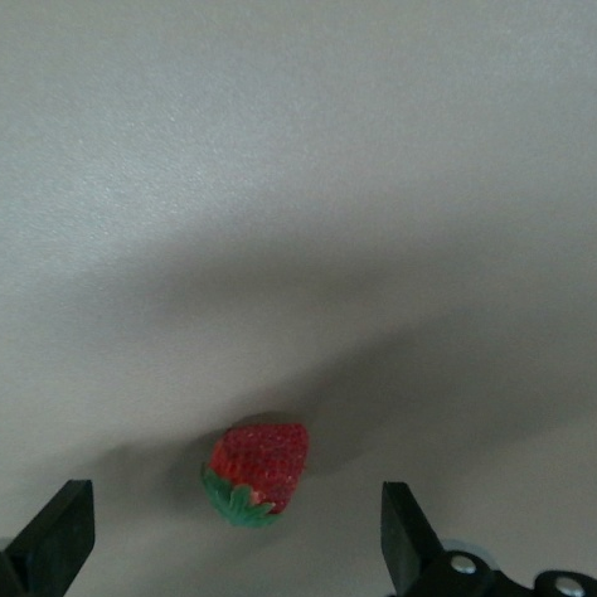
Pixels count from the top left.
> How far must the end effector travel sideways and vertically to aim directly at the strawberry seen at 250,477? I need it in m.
0.004 metres to the right / 0.009 metres up.
